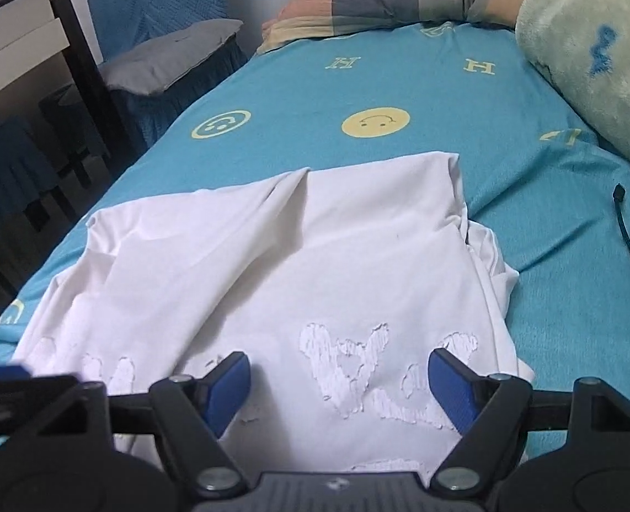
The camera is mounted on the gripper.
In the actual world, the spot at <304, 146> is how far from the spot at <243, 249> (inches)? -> Approximately 9.2 in.
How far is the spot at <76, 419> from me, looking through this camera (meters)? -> It's 0.073 m away.
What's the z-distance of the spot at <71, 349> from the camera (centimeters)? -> Looks like 17.3 cm.
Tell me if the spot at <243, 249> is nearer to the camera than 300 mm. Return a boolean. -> True
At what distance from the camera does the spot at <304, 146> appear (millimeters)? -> It's about 397 mm away.
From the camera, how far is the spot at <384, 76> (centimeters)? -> I'd say 49.3 cm.
